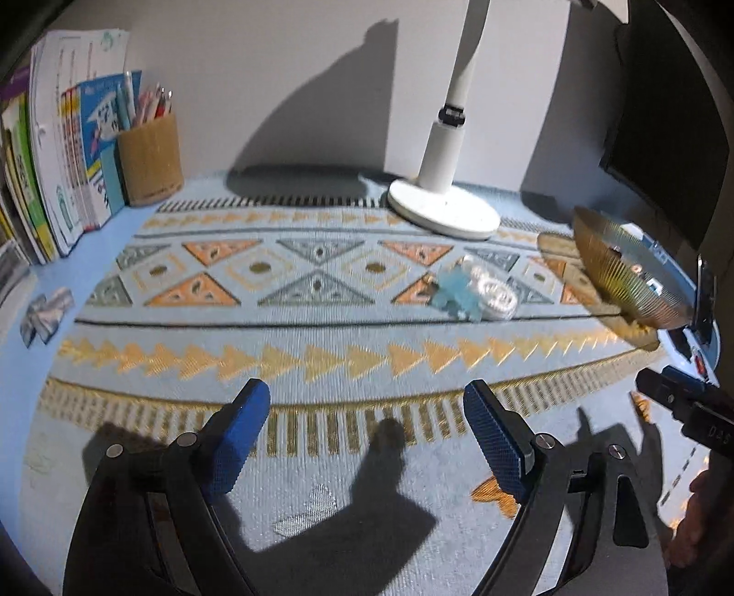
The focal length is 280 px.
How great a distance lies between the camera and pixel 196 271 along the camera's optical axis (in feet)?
0.682

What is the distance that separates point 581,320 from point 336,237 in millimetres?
277

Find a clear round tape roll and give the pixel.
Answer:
(493, 291)

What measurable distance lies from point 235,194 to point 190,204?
0.201 feet

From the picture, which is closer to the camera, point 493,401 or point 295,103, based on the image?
point 493,401

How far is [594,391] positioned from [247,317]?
281mm

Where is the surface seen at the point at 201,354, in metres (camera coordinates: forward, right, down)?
(0.155, -0.102, 0.030)

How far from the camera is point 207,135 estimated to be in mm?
313

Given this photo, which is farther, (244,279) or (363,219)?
(363,219)

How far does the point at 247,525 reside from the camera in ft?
0.301

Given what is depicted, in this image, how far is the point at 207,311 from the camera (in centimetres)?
18.0

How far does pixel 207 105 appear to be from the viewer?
280 mm

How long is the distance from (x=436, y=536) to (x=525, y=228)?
0.431 meters

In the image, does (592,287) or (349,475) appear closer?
(349,475)

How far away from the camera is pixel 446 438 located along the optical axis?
0.140 metres

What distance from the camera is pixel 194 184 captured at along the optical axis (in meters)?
0.338

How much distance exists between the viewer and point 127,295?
0.175 metres

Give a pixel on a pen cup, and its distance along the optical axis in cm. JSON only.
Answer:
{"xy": [149, 161], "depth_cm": 25.7}

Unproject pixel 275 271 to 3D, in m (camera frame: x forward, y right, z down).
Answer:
(0.220, -0.072, -0.028)
